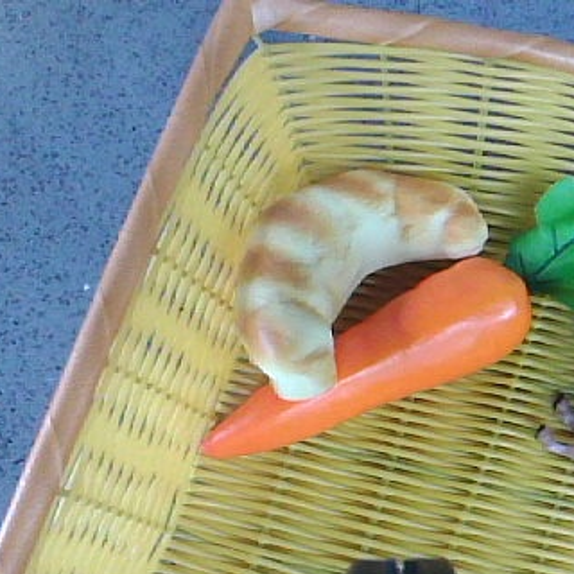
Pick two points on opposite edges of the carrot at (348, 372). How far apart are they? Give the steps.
True size ≈ 14.0 cm
Edge pixels: (204, 441), (525, 289)
Apparent size = √((525 - 204)² + (441 - 289)²) = 355 px
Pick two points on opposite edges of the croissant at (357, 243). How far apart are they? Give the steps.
True size ≈ 10.0 cm
Edge pixels: (245, 346), (427, 180)
Apparent size = √((427 - 245)² + (346 - 180)²) = 246 px
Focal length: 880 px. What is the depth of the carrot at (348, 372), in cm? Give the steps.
Depth = focal length × true size / apparent size = 880 × 14.0 / 355 = 34.7 cm
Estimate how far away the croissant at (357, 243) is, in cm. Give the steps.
Depth = focal length × true size / apparent size = 880 × 10.0 / 246 = 35.8 cm
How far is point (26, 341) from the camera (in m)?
0.381
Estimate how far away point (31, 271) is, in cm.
38.9
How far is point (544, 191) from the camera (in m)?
0.372
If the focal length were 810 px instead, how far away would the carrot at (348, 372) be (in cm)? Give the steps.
Depth = focal length × true size / apparent size = 810 × 14.0 / 355 = 31.9 cm
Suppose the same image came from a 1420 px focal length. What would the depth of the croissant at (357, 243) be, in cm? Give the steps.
Depth = focal length × true size / apparent size = 1420 × 10.0 / 246 = 57.7 cm
